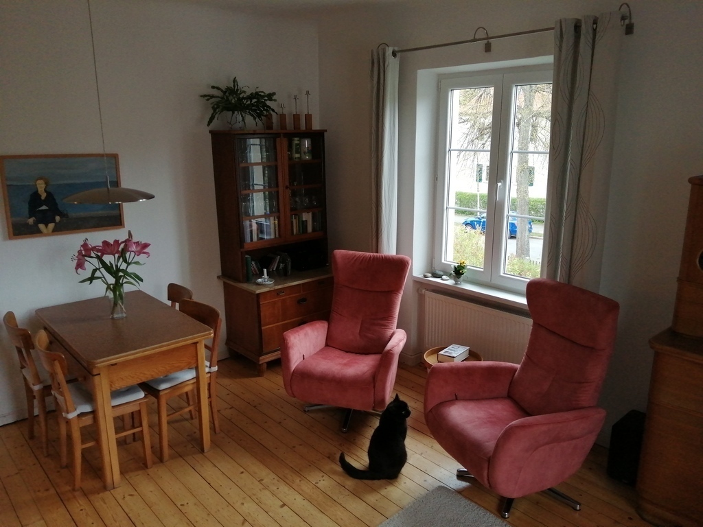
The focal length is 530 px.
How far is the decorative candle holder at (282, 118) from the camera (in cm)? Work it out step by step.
Edges: (281, 103), (283, 130)
True size ≈ 22.1 cm
Apparent size = sqrt((283 - 281)^2 + (130 - 103)^2) = 27 px
Depth = focal length * true size / apparent size = 530 * 22.1 / 27 = 433.8 cm
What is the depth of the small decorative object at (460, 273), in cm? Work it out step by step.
Edges: (461, 260), (456, 284)
True size ≈ 19.3 cm
Apparent size = sqrt((461 - 456)^2 + (284 - 260)^2) = 25 px
Depth = focal length * true size / apparent size = 530 * 19.3 / 25 = 409.2 cm
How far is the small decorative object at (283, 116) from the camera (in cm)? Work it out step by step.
Edges: (282, 103), (283, 130)
True size ≈ 22.9 cm
Apparent size = sqrt((283 - 282)^2 + (130 - 103)^2) = 27 px
Depth = focal length * true size / apparent size = 530 * 22.9 / 27 = 449.5 cm
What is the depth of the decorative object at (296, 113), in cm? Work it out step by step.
Edges: (296, 94), (297, 130)
True size ≈ 30.7 cm
Apparent size = sqrt((297 - 296)^2 + (130 - 94)^2) = 36 px
Depth = focal length * true size / apparent size = 530 * 30.7 / 36 = 452.0 cm
